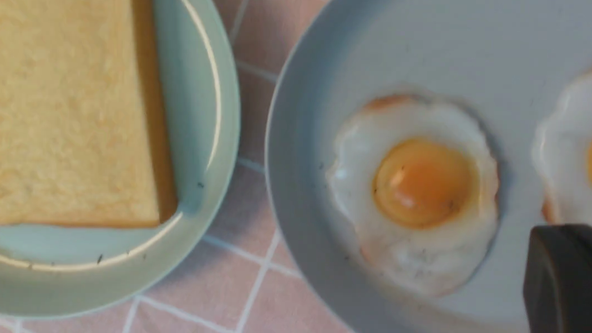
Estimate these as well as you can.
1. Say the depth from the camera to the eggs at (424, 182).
20.7 cm.
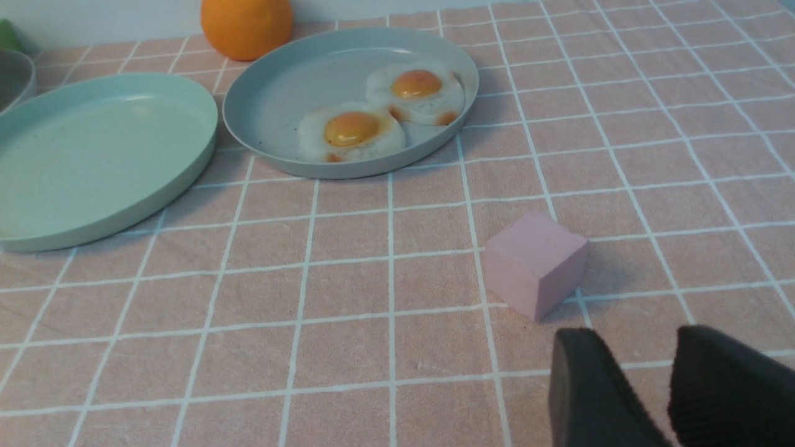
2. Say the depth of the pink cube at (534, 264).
25.2 cm.
